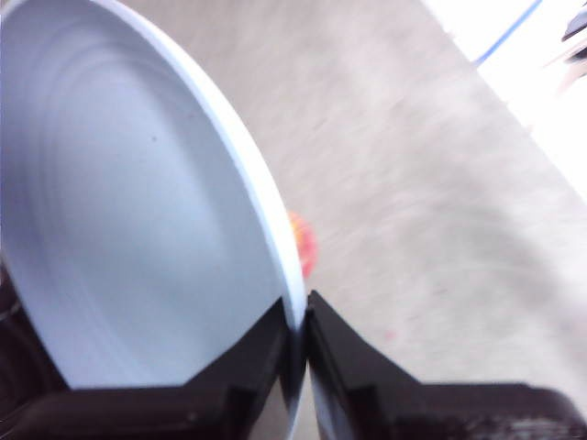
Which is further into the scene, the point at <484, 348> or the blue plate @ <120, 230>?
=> the point at <484, 348>
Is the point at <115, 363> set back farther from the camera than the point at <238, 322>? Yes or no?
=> yes
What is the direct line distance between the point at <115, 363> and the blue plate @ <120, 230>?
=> 7 cm
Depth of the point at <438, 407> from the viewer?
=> 5 cm
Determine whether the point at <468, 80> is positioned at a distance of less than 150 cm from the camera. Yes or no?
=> yes
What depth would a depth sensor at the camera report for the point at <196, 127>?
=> 14 cm
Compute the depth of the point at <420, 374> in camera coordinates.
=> 44 cm
